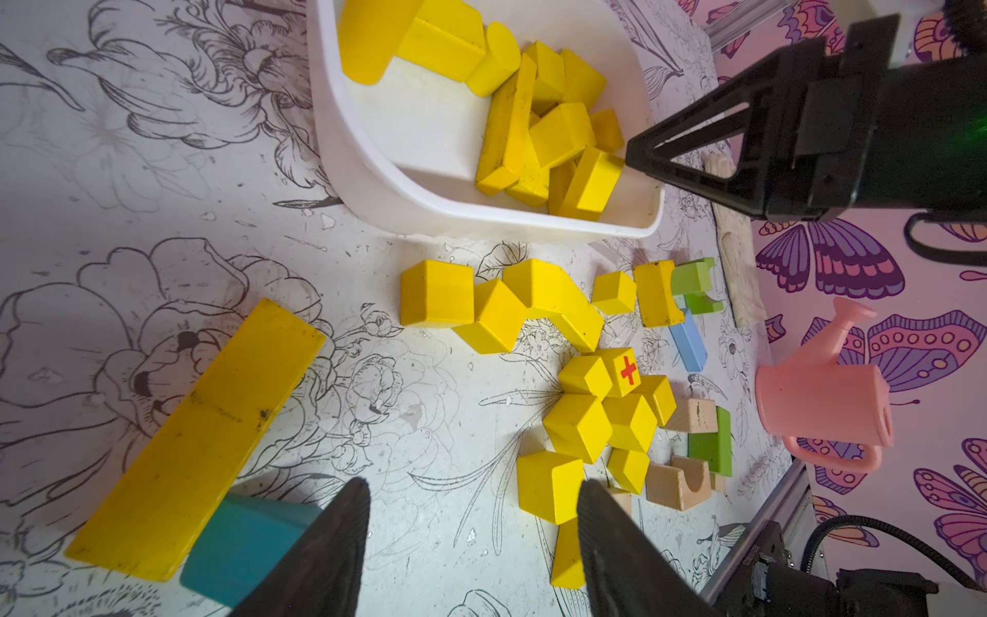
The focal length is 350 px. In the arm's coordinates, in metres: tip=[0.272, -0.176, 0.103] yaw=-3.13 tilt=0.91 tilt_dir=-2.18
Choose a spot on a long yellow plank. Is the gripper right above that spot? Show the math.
Long yellow plank: pixel (198, 438)
Where the gripper would land: (360, 451)
Gap right in the image ≈ -0.063 m
Gap up in the image ≈ 0.012 m
Image right, in the arm's axes = (cos(yaw), sin(yaw)) = (cos(-3.13), sin(-3.13)) = (-1.000, -0.012)
Image up, in the arm's axes = (-sin(yaw), cos(yaw)) = (0.012, -1.000)
Move = gap right · image right + gap up · image up = -0.063 · (-1.000, -0.012) + 0.012 · (0.012, -1.000) = (0.063, -0.011) m
Goal = tip + move = (0.272, -0.176) + (0.063, -0.011) = (0.335, -0.187) m
Distance to move = √(0.063² + (-0.011)²) = 0.064 m
Lined up (within 0.02 m)? 0.064 ≥ 0.02, so no
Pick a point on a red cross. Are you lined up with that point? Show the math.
Red cross: pixel (627, 370)
Where the gripper would land: (360, 451)
Gap right in the image ≈ 0.190 m
Gap up in the image ≈ 0.040 m
Image right, in the arm's axes = (cos(yaw), sin(yaw)) = (cos(-3.13), sin(-3.13)) = (-1.000, -0.012)
Image up, in the arm's axes = (-sin(yaw), cos(yaw)) = (0.012, -1.000)
Move = gap right · image right + gap up · image up = 0.190 · (-1.000, -0.012) + 0.040 · (0.012, -1.000) = (-0.190, -0.042) m
Goal = tip + move = (0.272, -0.176) + (-0.190, -0.042) = (0.082, -0.218) m
Distance to move = √((-0.190)² + (-0.042)²) = 0.195 m
Lined up (within 0.02 m)? 0.195 ≥ 0.02, so no
